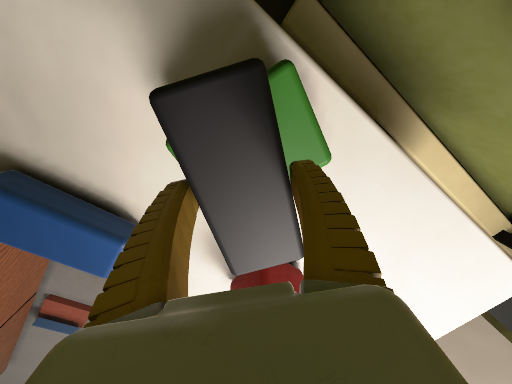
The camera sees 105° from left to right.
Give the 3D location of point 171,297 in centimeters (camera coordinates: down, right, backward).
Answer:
(3.8, -3.1, -7.1)

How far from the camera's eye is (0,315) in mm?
1202

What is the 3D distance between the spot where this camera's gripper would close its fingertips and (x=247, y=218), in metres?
0.03

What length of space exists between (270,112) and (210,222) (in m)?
0.10

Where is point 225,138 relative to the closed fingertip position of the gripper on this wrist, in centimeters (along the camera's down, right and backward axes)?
(-3.3, -1.0, 3.0)

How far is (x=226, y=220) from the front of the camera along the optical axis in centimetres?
16.9

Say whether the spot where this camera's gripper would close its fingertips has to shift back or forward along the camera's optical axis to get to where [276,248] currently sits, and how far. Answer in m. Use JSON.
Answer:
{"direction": "forward", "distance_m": 0.020}

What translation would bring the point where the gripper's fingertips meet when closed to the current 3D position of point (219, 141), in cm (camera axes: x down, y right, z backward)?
(-3.1, -1.4, 2.9)

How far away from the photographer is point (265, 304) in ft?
0.15

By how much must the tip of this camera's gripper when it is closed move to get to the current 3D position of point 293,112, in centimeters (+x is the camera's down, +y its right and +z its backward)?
(-8.9, 5.5, -6.2)

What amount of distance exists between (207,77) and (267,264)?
167 millimetres

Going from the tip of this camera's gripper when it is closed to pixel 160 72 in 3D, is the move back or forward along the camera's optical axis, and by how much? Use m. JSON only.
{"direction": "forward", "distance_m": 0.110}

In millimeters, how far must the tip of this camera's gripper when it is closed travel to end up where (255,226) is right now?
37

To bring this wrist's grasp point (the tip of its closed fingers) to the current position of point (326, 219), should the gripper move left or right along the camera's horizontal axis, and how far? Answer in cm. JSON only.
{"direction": "right", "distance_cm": 4.2}

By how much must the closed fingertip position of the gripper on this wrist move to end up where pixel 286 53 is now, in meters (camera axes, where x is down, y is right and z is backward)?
(-0.193, 0.055, -0.111)

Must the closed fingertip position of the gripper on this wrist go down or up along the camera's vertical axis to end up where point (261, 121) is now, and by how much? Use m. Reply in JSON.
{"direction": "up", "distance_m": 0.044}

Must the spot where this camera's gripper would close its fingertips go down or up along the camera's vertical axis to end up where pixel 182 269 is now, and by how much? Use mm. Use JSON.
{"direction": "down", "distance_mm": 43}

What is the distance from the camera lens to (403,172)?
1.238 feet

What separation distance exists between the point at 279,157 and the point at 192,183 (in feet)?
0.23

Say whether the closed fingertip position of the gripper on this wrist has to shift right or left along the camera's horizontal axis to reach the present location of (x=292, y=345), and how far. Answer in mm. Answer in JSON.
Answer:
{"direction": "right", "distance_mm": 18}
